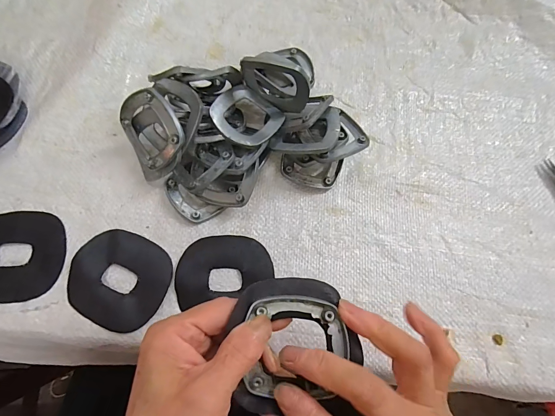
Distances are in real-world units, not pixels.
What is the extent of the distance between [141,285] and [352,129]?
229mm

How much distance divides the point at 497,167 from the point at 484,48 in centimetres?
14.7

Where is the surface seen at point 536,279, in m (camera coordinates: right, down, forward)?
(0.231, 0.063, 0.304)

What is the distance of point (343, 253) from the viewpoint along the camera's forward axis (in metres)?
0.298

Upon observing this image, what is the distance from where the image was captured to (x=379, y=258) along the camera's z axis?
11.77 inches

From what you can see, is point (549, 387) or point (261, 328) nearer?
point (261, 328)

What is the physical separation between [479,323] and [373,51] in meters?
0.291

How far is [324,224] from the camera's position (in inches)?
11.97

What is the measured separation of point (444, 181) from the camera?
1.063 ft

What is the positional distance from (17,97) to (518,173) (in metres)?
0.497

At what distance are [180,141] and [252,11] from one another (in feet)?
0.695

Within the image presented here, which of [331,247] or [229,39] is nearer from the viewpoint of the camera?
[331,247]

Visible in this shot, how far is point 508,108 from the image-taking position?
35.8 centimetres

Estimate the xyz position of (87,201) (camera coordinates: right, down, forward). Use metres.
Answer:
(-0.173, -0.006, 0.291)

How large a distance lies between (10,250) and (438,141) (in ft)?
1.343

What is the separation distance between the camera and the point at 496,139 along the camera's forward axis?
0.347m

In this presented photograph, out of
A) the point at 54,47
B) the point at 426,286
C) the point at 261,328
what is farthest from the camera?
the point at 54,47

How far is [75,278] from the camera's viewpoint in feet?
0.873

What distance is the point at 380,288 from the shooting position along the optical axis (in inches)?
11.42

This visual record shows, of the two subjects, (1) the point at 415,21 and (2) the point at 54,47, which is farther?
(1) the point at 415,21

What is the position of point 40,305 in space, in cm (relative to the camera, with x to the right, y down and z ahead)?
(-19.3, 8.0, 25.8)

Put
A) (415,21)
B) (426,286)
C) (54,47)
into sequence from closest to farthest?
1. (426,286)
2. (54,47)
3. (415,21)

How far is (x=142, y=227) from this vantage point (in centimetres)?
28.7
